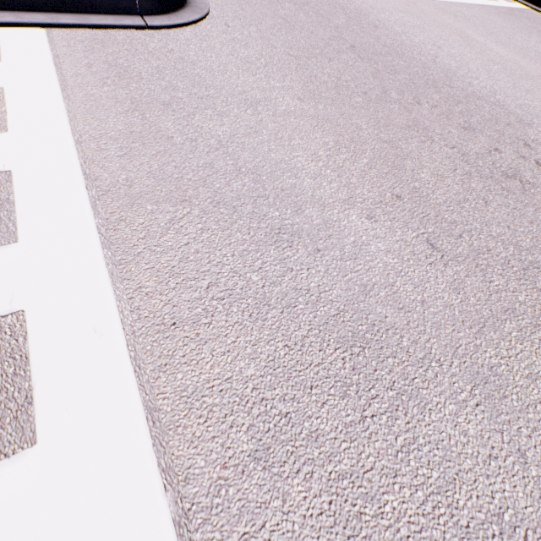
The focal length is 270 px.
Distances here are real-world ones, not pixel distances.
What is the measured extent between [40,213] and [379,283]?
2.84 meters

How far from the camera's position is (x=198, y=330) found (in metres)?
1.88

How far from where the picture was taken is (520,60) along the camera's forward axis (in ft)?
22.5

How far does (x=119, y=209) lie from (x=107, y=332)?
3.61 feet

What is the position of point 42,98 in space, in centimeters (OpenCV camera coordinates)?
(-246, -186, 293)

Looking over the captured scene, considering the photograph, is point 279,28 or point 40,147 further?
point 279,28

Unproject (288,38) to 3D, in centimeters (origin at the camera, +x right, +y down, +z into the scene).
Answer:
(34, -432, 503)

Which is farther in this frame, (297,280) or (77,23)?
(77,23)

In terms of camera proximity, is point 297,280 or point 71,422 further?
point 297,280

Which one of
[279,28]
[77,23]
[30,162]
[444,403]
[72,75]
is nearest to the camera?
[444,403]

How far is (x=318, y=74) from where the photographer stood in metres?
4.41

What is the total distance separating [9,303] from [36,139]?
69.9 inches

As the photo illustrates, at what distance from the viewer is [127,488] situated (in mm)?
1388

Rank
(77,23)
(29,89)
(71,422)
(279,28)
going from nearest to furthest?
(71,422) < (29,89) < (77,23) < (279,28)

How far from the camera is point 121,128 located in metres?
2.88

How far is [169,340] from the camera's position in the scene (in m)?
1.81

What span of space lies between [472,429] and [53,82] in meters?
5.20

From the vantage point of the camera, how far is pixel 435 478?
164 cm

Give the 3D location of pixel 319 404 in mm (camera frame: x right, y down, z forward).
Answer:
(321, 869, 1754)

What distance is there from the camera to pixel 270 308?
2055 millimetres

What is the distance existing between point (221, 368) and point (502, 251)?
10.1 ft

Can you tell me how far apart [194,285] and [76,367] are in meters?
0.87

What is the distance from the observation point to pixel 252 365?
1.81m
